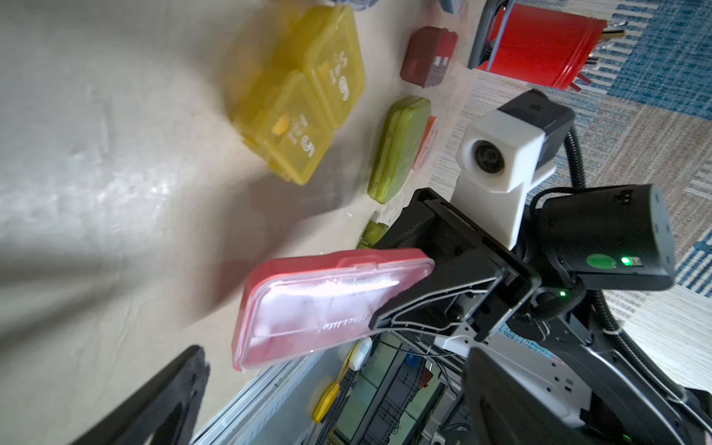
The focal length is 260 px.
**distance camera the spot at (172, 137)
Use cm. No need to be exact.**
About 8 cm.

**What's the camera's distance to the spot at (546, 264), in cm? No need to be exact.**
24 cm.

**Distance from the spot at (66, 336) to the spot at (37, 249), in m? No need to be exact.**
Around 0.03 m, point to point.

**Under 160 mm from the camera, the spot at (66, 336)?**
yes

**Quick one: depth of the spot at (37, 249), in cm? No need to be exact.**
About 6 cm.

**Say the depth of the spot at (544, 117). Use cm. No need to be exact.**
15 cm, roughly.

